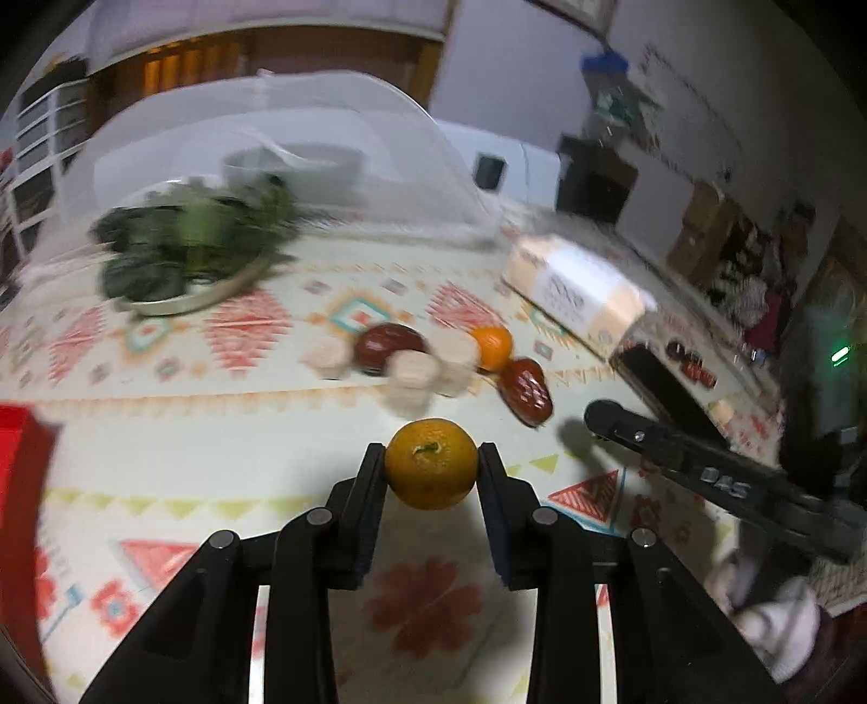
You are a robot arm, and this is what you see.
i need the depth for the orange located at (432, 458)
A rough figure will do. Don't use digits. Ten centimetres
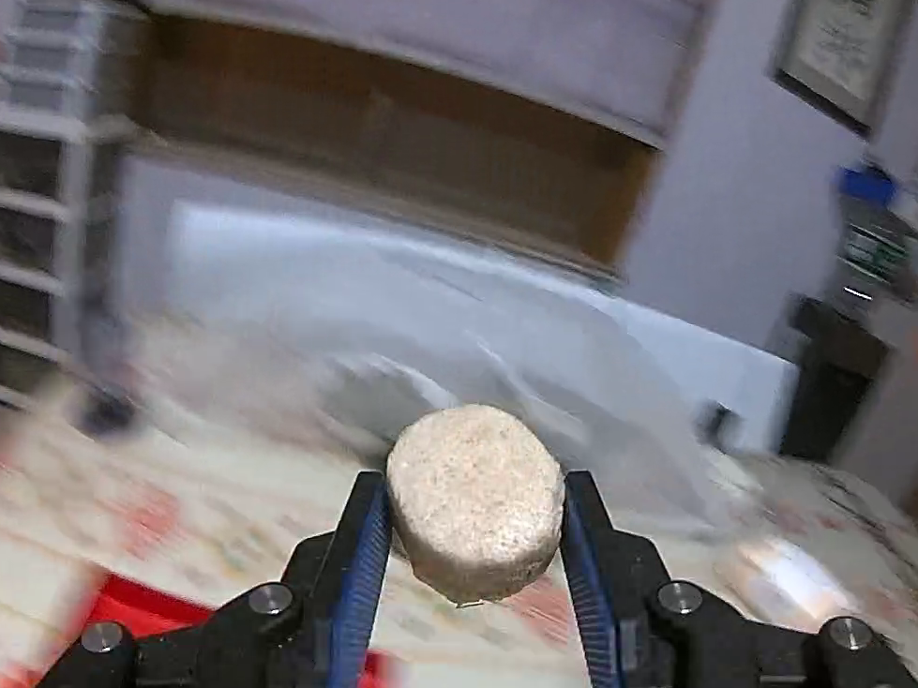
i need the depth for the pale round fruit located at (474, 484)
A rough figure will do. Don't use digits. Ten centimetres
